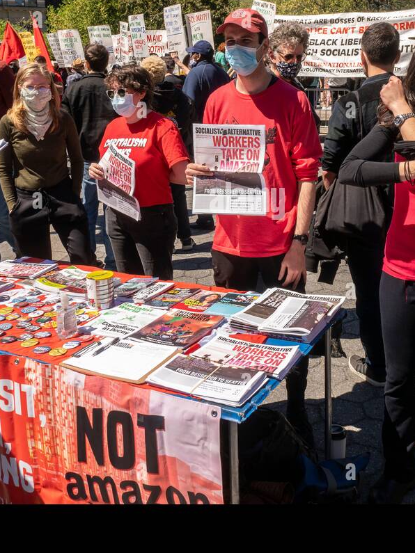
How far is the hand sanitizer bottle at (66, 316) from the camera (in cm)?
270.1
